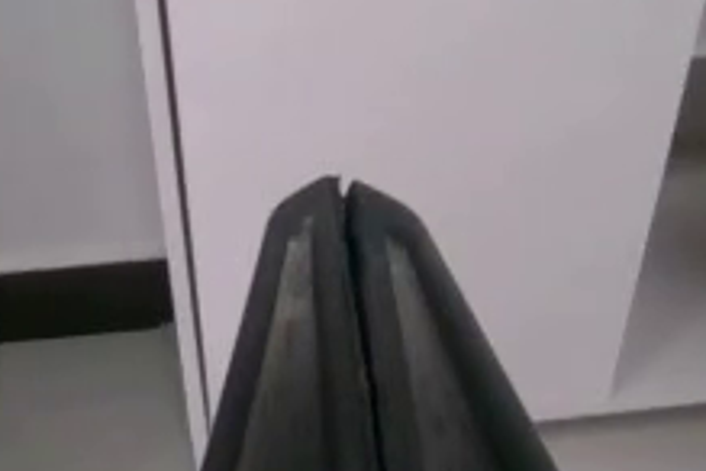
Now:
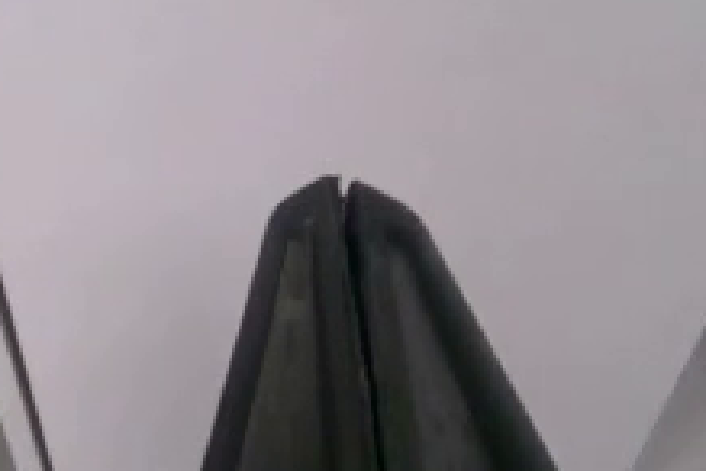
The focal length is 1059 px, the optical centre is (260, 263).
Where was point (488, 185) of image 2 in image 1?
[501, 26]
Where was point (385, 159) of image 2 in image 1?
[431, 4]
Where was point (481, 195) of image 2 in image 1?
[497, 34]
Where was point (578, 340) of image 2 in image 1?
[577, 168]
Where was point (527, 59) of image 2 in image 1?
out of view
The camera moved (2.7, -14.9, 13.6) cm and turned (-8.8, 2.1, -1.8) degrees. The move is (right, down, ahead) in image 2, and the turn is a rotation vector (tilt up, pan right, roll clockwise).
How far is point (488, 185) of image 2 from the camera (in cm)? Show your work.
In image 1: (501, 26)
Lens distortion: small
Corrected for the turn = (501, 26) rotated by (8.8, -2.1, 1.8) degrees = (481, -142)
Parallax in y = -142 - 185 = -327 px
Pixels from centre = -142 - 263 = -405 px
Depth = (focal length * move down - pixels from centre * move ahead) / parallax = (1059 * (-14.9) - (-405) * 13.6) / (-327) = (-15779.1 - (-5508)) / (-327) = -10271.1 / (-327) = 31.4 cm
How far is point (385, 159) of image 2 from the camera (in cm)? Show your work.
In image 1: (431, 4)
Lens distortion: small
Corrected for the turn = (431, 4) rotated by (8.8, -2.1, 1.8) degrees = (410, -169)
Parallax in y = -169 - 159 = -328 px
Pixels from centre = -169 - 263 = -432 px
Depth = (focal length * move down - pixels from centre * move ahead) / parallax = (1059 * (-14.9) - (-432) * 13.6) / (-328) = (-15779.1 - (-5875.2)) / (-328) = -9903.9 / (-328) = 30.2 cm
